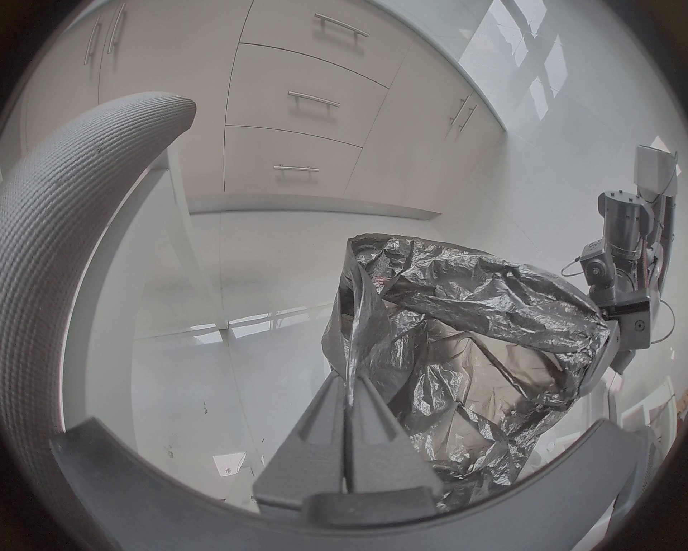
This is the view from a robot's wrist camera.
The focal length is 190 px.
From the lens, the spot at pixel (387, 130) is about 54.7 centimetres away.
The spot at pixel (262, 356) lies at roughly 39.9 centimetres from the camera.
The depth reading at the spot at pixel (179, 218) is 15.2 centimetres.
